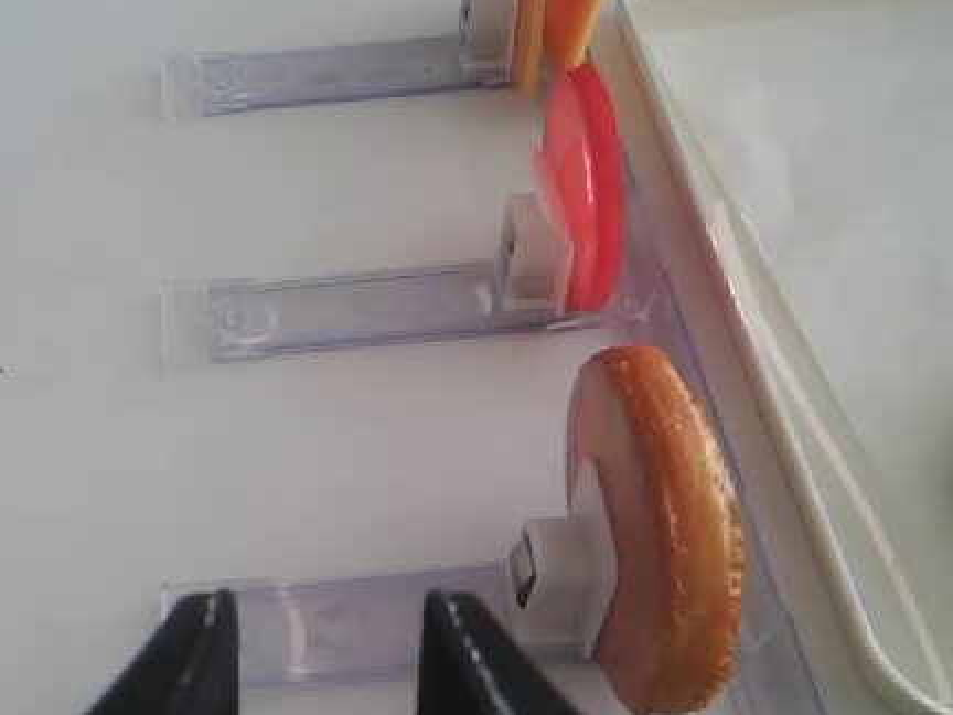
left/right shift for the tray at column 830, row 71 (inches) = 8.7 to the right
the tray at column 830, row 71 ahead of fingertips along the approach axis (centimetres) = 38.0
